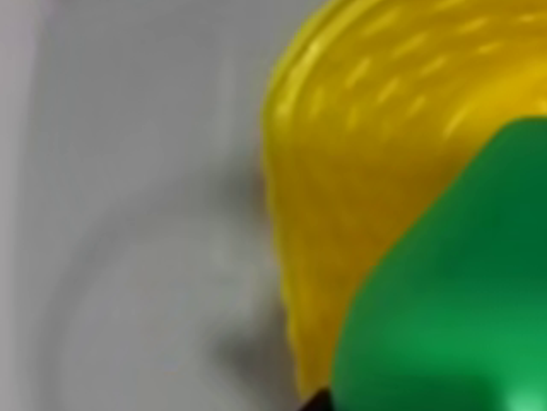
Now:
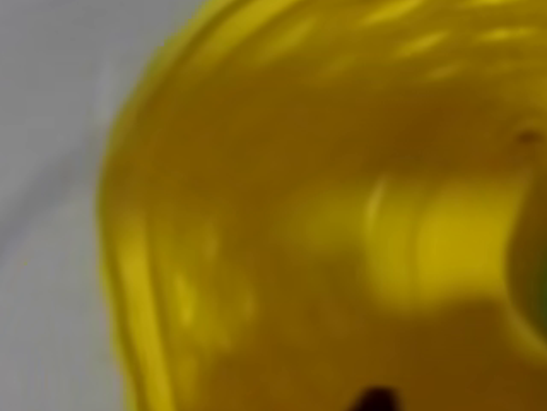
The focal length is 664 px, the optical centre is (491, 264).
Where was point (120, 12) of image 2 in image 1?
[234, 13]
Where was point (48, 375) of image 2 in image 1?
[167, 302]
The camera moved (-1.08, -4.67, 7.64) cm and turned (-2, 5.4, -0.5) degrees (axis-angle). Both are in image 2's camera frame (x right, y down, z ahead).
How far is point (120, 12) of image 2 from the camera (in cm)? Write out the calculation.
Match in image 1: (234, 13)
Lens distortion: too large to triangulate
Depth: about 27.1 cm
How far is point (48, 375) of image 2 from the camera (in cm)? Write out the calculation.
Match in image 1: (167, 302)
Lens distortion: too large to triangulate
Depth: about 27.2 cm
